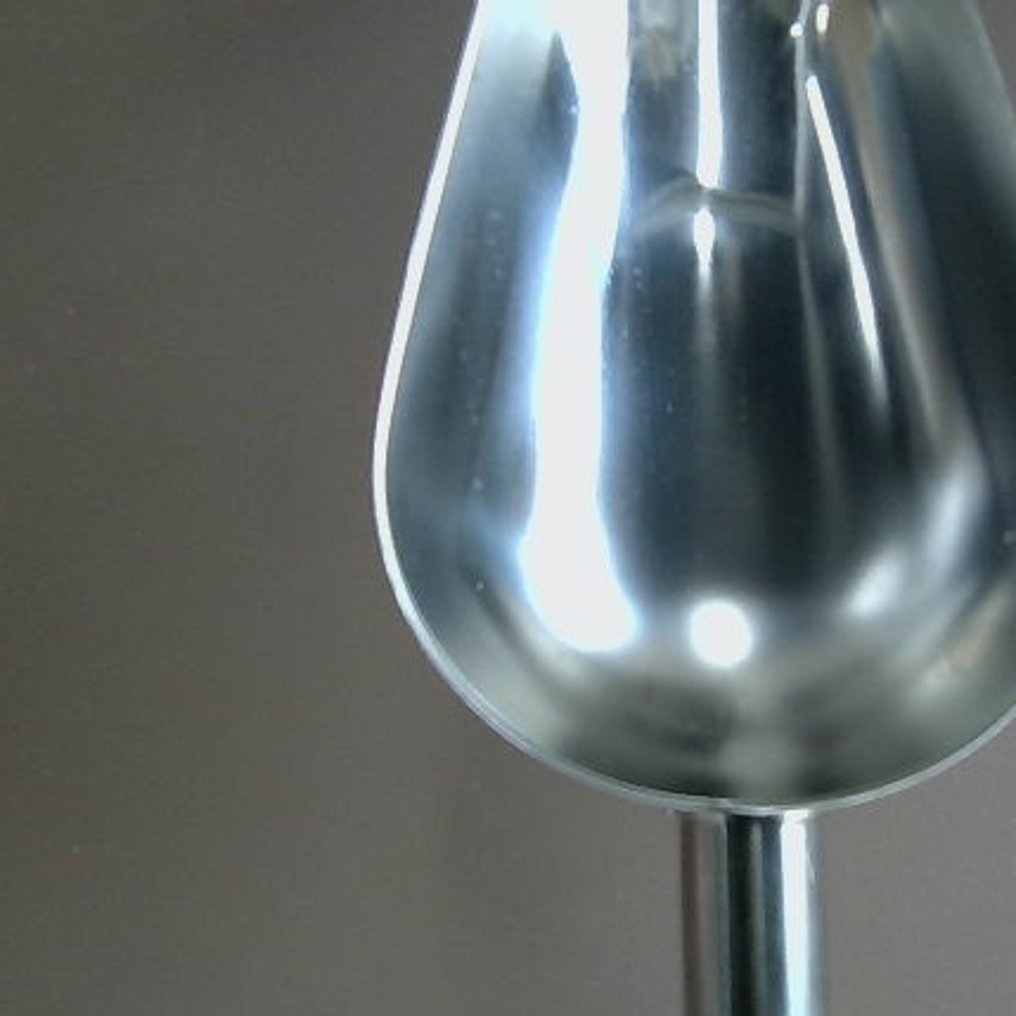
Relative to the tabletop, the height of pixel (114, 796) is 0 cm.
